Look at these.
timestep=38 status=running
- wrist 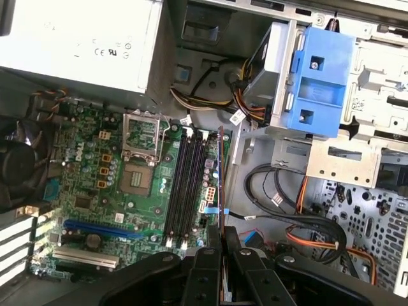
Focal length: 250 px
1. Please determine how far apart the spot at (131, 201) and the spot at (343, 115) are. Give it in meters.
Roughly 0.278m
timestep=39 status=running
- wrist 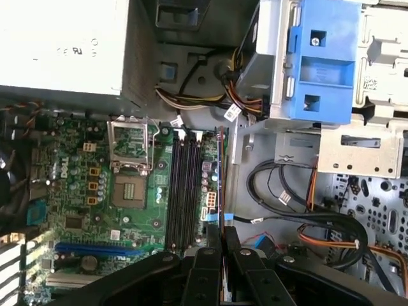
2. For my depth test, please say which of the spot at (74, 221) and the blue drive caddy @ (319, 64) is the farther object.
The spot at (74, 221)
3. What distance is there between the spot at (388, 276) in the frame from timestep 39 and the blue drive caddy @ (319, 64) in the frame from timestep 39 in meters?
Roughly 0.208m
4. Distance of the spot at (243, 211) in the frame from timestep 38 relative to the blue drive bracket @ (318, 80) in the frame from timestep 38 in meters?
Roughly 0.225m
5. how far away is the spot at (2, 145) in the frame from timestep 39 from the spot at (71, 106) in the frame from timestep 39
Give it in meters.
Roughly 0.072m
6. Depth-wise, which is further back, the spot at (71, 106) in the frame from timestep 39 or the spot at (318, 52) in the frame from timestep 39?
The spot at (71, 106) in the frame from timestep 39
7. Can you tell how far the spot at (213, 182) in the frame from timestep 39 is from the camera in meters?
Roughly 0.319m
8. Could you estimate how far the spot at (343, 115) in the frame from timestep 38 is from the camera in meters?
Roughly 0.208m
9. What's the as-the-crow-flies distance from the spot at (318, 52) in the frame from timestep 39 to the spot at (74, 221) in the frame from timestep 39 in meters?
Roughly 0.322m
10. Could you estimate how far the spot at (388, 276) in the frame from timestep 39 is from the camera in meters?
Roughly 0.232m
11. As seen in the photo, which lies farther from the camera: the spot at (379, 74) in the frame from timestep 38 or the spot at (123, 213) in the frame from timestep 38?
The spot at (123, 213) in the frame from timestep 38
